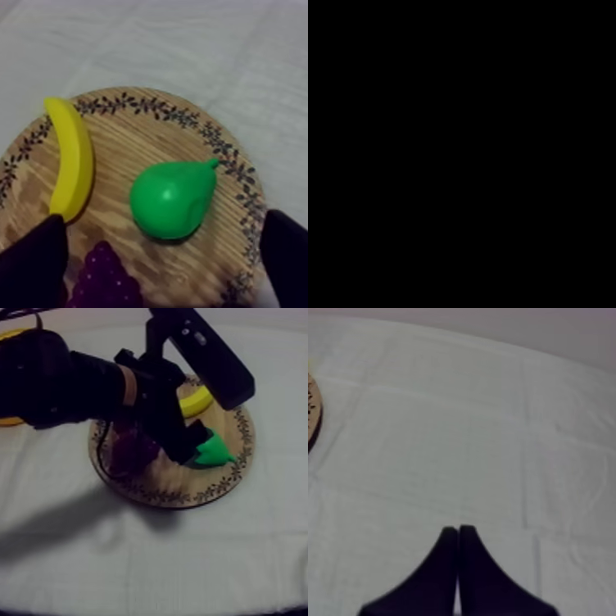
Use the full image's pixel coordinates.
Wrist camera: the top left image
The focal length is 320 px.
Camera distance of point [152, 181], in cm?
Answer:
27
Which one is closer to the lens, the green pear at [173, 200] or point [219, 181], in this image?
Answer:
green pear at [173, 200]
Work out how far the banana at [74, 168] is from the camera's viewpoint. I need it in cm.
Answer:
31
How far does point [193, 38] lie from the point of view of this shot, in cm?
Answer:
40
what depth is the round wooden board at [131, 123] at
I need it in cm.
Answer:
36
